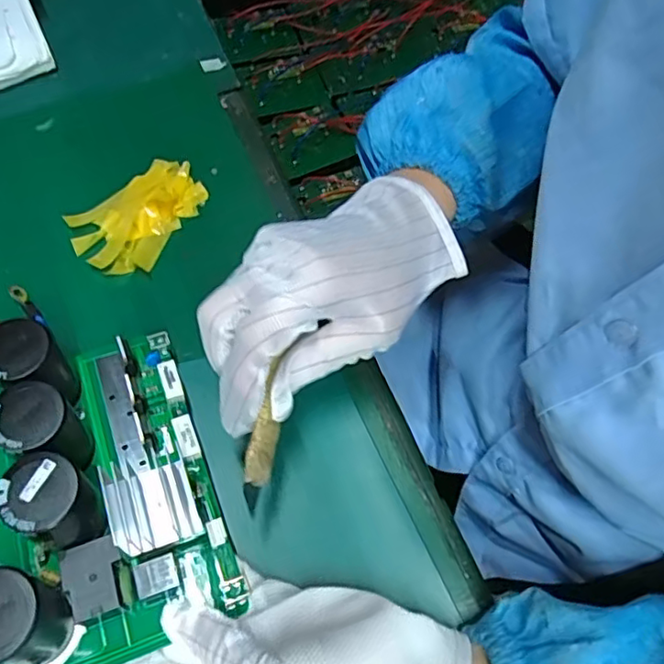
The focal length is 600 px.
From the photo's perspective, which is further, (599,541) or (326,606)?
(599,541)

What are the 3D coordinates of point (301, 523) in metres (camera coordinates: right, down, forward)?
(-0.017, 0.100, 0.315)

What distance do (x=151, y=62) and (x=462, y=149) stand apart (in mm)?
286

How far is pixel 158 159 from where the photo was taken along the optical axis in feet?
1.371

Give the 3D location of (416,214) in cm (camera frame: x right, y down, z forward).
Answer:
(4.4, -6.2, 31.8)

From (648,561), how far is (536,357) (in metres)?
0.169

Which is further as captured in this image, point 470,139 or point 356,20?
point 356,20

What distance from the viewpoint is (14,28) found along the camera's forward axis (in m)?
0.439

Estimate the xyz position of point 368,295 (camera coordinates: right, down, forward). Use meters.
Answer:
(0.016, -0.017, 0.282)

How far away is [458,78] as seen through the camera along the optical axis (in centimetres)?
34.8

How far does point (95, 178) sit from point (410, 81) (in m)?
0.225

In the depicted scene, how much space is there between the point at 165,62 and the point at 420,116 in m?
0.243

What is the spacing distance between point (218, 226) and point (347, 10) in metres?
0.737

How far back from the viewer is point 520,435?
15.13 inches

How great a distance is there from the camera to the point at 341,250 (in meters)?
0.281

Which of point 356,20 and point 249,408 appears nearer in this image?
point 249,408

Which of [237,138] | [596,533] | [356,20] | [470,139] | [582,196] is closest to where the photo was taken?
[582,196]

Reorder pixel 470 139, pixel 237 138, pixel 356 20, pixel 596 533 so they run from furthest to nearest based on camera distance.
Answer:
pixel 356 20 > pixel 237 138 > pixel 596 533 > pixel 470 139

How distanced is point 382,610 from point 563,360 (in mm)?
138

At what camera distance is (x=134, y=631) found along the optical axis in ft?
0.879

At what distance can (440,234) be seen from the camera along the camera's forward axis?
0.319 meters

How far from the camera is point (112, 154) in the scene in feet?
1.388

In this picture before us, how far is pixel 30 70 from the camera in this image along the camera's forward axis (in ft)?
1.451
